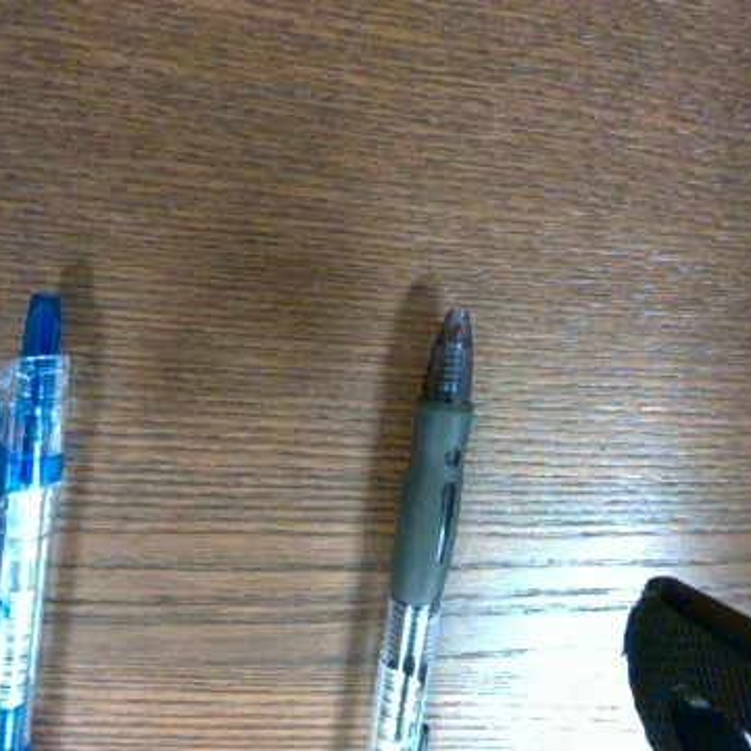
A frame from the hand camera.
(1) How big is the gap between the gripper tips and the grey pen at (443, 418)? Give it in cm. Round it. Leave out the unit.
Solution: 5
(2) Can you confirm the jaws are lined up with the blue pen at (21, 420) to within 3 centimeters?
Solution: Nope.
(3) How far away along the pointing direction is the blue pen at (21, 420) from the gripper fingertips? Give it in cm. Round it. Leave out the unit.
Solution: 3
